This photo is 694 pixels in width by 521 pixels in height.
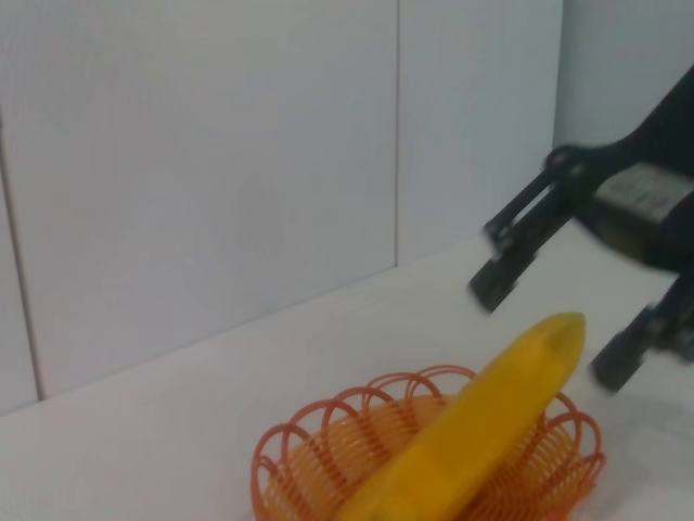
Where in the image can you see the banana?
[477, 435]

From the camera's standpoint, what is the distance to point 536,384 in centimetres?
32.1

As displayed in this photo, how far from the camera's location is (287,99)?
53.2cm

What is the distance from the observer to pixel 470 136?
752 mm

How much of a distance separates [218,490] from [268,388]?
11.2 cm

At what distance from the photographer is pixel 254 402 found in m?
0.438

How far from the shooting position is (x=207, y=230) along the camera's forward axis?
0.505m

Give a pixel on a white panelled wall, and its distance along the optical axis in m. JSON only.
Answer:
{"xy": [218, 163], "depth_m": 0.497}

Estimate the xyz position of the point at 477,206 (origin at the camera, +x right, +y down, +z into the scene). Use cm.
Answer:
(16.8, -6.9, 80.5)

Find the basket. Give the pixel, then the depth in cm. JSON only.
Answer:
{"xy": [316, 457], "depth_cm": 31.2}

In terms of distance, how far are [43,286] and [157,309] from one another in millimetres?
88

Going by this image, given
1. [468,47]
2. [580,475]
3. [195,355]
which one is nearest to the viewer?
[580,475]

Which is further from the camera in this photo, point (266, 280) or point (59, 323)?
point (266, 280)

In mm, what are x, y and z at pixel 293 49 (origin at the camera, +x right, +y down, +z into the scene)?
(-37, -170, 525)

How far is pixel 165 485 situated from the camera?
1.162ft

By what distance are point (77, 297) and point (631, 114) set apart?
2.363 feet

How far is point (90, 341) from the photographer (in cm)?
45.6

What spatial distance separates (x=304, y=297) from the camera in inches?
23.96

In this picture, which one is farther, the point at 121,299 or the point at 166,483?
the point at 121,299

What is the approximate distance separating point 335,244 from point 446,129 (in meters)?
0.195
